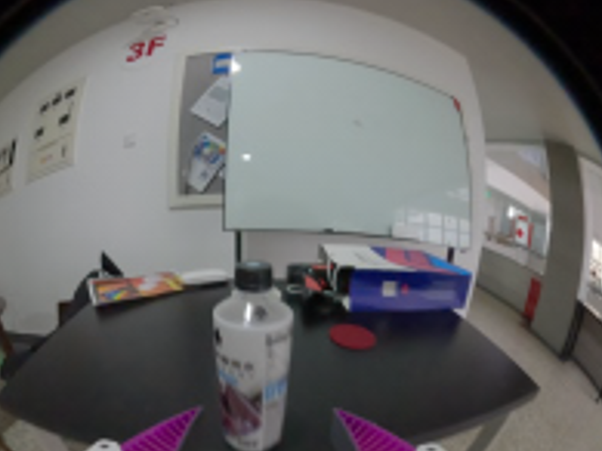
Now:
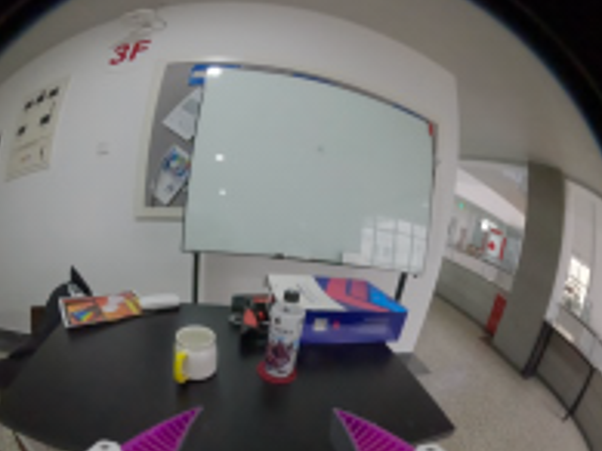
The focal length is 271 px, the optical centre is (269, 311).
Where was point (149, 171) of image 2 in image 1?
[180, 159]
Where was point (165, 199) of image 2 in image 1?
[199, 186]
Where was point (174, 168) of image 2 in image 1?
[207, 154]
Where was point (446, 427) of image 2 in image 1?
[531, 387]
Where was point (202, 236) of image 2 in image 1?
[243, 215]
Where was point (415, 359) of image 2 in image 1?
hidden
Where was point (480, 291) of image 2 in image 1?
[515, 277]
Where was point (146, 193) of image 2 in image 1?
[179, 181]
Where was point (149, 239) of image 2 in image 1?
[185, 229]
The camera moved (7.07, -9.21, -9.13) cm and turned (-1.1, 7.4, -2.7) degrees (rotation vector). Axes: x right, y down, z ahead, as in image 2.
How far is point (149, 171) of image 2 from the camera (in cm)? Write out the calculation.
In image 1: (180, 159)
Lens distortion: too large to triangulate
Depth ≈ 125.6 cm
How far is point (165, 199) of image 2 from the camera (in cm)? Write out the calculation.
In image 1: (199, 186)
Lens distortion: too large to triangulate
Depth ≈ 134.2 cm
